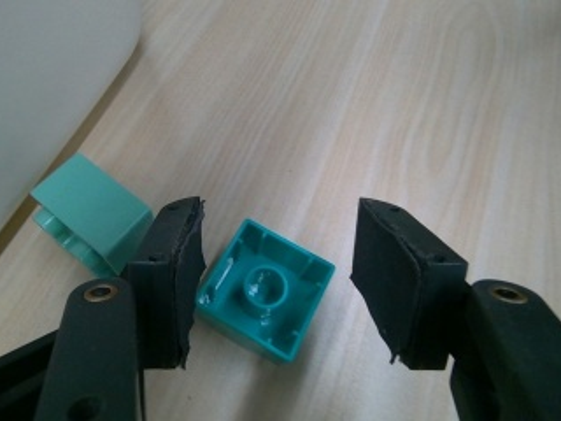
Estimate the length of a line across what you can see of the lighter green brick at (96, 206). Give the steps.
Actual size ~ 2.6 cm
Opposite edges: (62, 246), (118, 183)
Size in pixels = sqrt((118 - 62)**2 + (246 - 183)**2) = 84 px
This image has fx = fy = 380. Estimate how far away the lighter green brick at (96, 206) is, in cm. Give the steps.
Depth = focal length * actual size / size in pixels = 380 * 2.6 / 84 = 11.8 cm
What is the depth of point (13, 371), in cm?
6.4
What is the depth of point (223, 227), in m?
0.14
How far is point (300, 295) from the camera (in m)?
0.13
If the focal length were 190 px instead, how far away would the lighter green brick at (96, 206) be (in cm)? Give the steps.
Depth = focal length * actual size / size in pixels = 190 * 2.6 / 84 = 5.9 cm
